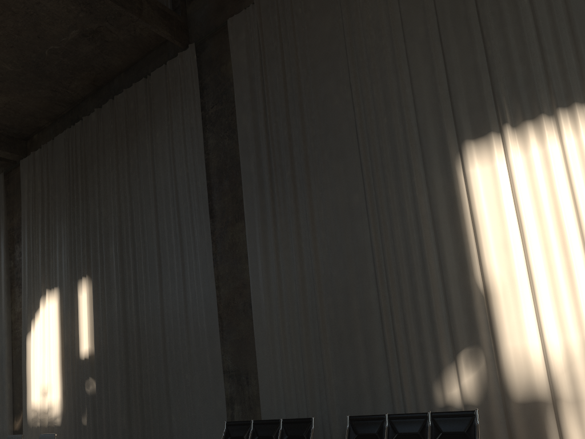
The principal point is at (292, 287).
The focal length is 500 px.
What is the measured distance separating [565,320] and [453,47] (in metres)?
4.19

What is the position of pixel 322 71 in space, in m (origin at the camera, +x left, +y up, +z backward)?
(-0.52, 3.73, -8.68)

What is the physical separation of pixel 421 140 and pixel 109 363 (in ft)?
27.6

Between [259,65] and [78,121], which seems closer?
[259,65]

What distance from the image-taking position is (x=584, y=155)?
619 cm

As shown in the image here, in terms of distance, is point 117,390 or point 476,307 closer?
point 476,307

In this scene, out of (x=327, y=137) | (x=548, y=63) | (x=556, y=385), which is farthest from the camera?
(x=327, y=137)

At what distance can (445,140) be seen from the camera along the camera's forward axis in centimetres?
724

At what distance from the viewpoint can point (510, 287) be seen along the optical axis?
6.60 metres

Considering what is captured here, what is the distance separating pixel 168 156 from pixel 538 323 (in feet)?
26.6

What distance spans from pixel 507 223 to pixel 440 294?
1323 millimetres

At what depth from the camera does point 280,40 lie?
9287mm

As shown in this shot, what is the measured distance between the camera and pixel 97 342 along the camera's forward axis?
473 inches

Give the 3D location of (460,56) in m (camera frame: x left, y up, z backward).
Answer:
(-2.42, 3.33, -7.26)

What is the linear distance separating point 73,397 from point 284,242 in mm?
7272

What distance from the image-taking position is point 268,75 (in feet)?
30.9

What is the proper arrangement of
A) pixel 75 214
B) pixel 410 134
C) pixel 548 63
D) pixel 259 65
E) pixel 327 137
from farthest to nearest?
pixel 75 214 > pixel 259 65 > pixel 327 137 > pixel 410 134 > pixel 548 63

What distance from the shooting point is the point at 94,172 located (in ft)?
41.8

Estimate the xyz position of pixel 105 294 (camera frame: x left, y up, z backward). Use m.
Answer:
(4.43, -0.16, -11.93)

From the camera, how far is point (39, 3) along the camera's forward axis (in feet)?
33.3

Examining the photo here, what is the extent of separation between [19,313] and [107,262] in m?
4.80

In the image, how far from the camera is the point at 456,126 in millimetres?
7257

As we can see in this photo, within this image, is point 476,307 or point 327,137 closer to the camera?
point 476,307
